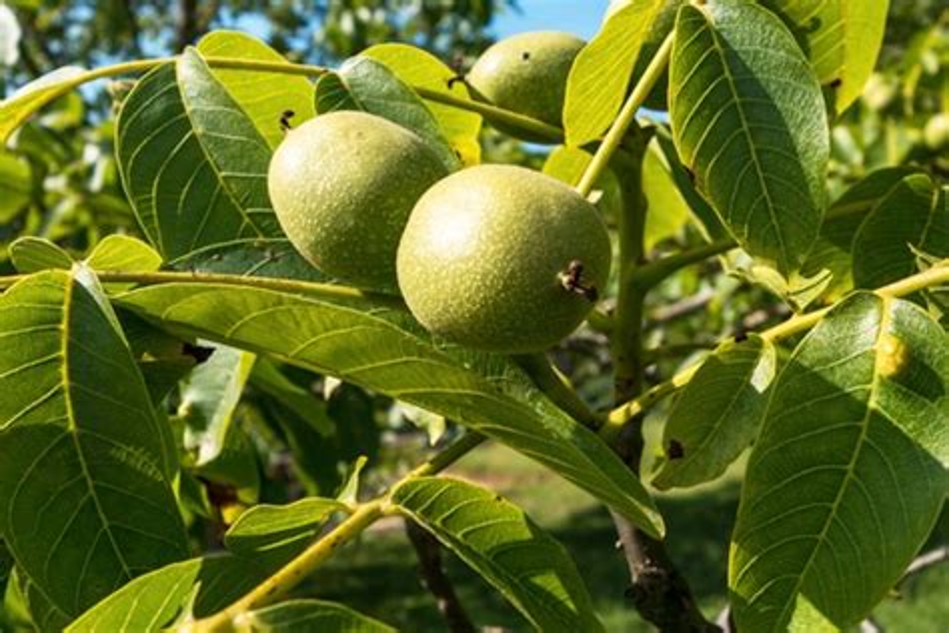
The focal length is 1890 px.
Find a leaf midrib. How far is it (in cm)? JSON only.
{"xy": [747, 137], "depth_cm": 43.1}
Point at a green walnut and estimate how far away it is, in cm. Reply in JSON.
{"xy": [503, 259], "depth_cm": 38.6}
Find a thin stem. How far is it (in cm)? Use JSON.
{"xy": [625, 119], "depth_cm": 44.7}
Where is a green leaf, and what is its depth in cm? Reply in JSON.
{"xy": [405, 375], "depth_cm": 37.1}
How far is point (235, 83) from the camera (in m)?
0.482
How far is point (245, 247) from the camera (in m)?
0.450
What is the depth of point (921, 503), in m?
0.382
